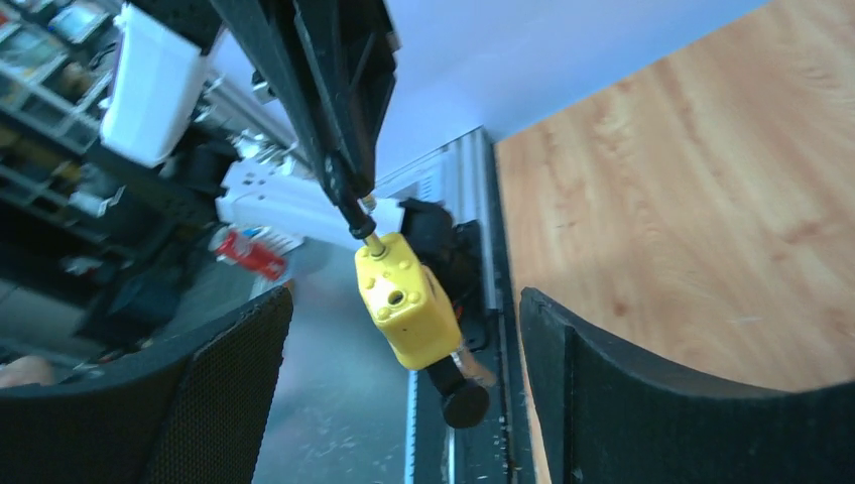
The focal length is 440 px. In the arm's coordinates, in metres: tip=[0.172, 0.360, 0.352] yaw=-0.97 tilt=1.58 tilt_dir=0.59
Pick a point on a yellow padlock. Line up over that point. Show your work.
Yellow padlock: pixel (407, 307)
Where the gripper would land: (428, 313)
Offset right in the image ≈ -0.006 m
Offset up in the image ≈ 0.003 m
Image right, in the arm's axes = (cos(yaw), sin(yaw)) = (cos(-0.97), sin(-0.97)) = (0.565, -0.825)
Image up, in the arm's axes = (-sin(yaw), cos(yaw)) = (0.825, 0.565)
Move = offset right × image right + offset up × image up = -0.006 × (0.565, -0.825) + 0.003 × (0.825, 0.565) = (-0.001, 0.007) m
Goal = tip + move = (0.172, 0.360) + (-0.001, 0.007) = (0.171, 0.367) m
Length of the move = √((-0.001)² + 0.007²) = 0.007 m
Lined up before moving (within 0.02 m)? 0.007 < 0.02, so yes
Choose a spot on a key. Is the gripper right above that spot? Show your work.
Key: pixel (462, 395)
Where the gripper would land: (428, 313)
Offset right in the image ≈ -0.013 m, after correcting for the viewing angle (in raw pixels, the point is right of the landing spot)
Offset up in the image ≈ -0.013 m
Image right, in the arm's axes = (cos(yaw), sin(yaw)) = (cos(-0.97), sin(-0.97)) = (0.565, -0.825)
Image up, in the arm's axes = (-sin(yaw), cos(yaw)) = (0.825, 0.565)
Move = offset right × image right + offset up × image up = -0.013 × (0.565, -0.825) + (-0.013) × (0.825, 0.565) = (-0.018, 0.003) m
Goal = tip + move = (0.172, 0.360) + (-0.018, 0.003) = (0.154, 0.363) m
Length of the move = √((-0.018)² + 0.003²) = 0.018 m
Lined up (within 0.02 m)? 0.018 < 0.02, so yes
